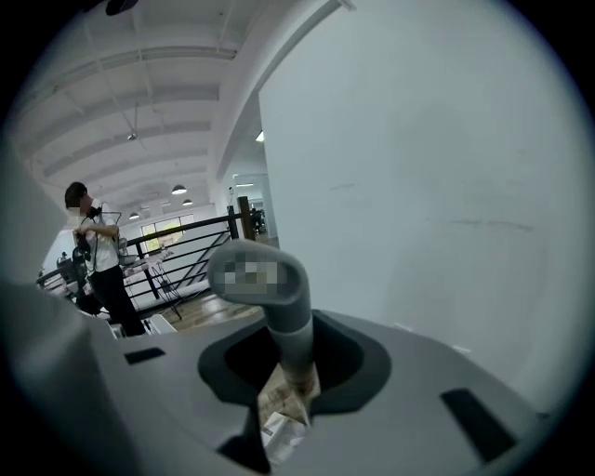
[request] Estimate depth: the point at x=417, y=150.
[reply] 31.6 cm
[request] How much extra depth does the point at x=294, y=249 have over the point at x=390, y=139?
[reply] 66.2 cm
[request] Measure the straight-line distance from the point at x=224, y=160 to the point at x=228, y=137.
[reply] 77.6 cm
